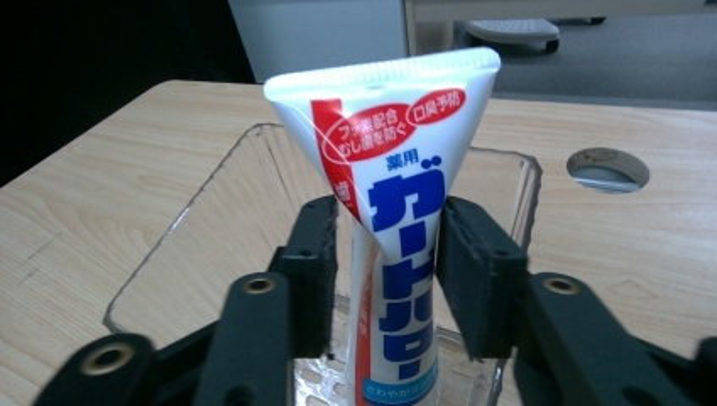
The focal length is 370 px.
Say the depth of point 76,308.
25.2 centimeters
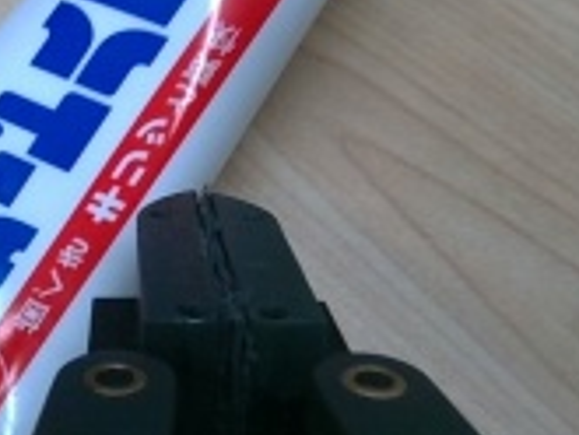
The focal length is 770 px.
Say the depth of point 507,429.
12.8 centimeters
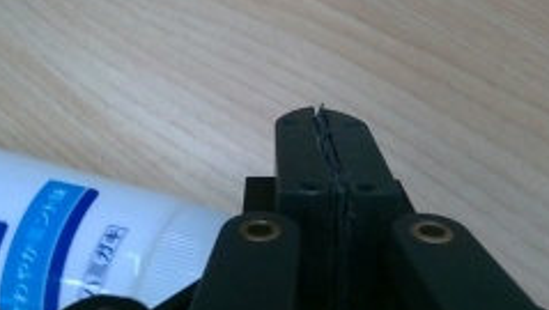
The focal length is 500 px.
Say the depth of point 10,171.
12.6 centimeters
